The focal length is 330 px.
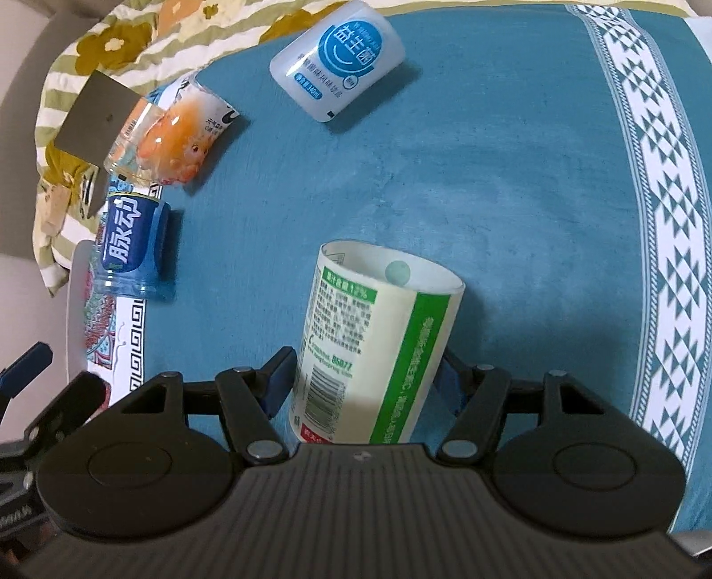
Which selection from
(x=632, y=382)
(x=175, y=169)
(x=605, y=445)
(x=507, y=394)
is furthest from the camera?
(x=175, y=169)

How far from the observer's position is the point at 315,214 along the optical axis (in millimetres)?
215

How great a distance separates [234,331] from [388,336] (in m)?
0.166

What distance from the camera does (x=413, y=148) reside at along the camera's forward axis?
0.197 m

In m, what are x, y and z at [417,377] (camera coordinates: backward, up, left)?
(-0.105, -0.033, -0.019)

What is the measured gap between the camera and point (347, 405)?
0.106 metres

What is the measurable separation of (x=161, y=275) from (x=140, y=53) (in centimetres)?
104.5

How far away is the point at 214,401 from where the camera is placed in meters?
0.085

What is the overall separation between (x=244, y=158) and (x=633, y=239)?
0.281 m

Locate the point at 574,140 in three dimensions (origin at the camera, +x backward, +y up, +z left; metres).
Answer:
(-0.162, 0.085, -0.133)

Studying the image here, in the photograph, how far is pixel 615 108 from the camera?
152 mm

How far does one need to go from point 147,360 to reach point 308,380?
243 millimetres

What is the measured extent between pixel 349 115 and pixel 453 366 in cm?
18.2

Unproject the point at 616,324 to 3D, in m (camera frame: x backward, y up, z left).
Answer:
(-0.145, -0.026, -0.145)

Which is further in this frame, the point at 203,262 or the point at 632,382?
the point at 203,262

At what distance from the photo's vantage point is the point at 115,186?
0.316 metres

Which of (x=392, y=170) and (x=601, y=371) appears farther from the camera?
(x=392, y=170)

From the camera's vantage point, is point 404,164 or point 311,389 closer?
point 311,389

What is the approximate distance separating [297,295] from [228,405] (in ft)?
0.463

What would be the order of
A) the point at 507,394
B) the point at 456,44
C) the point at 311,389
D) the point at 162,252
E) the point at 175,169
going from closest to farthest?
the point at 507,394
the point at 311,389
the point at 456,44
the point at 175,169
the point at 162,252

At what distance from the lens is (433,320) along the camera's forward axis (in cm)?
10.0

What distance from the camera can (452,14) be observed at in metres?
0.198

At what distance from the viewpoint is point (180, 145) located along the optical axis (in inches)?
8.57
